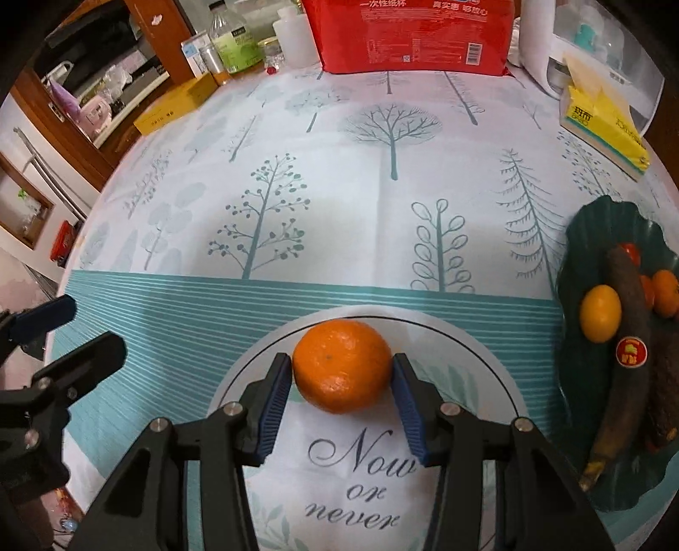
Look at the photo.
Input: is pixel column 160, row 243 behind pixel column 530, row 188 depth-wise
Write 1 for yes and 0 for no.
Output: 1
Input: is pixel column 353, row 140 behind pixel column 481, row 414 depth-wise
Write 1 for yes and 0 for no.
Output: 1
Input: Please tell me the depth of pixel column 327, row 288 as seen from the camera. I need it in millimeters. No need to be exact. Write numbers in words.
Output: One hundred fifty-four millimetres.
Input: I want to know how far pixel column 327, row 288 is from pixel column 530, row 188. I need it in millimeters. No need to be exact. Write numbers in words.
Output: One hundred seventy-eight millimetres.
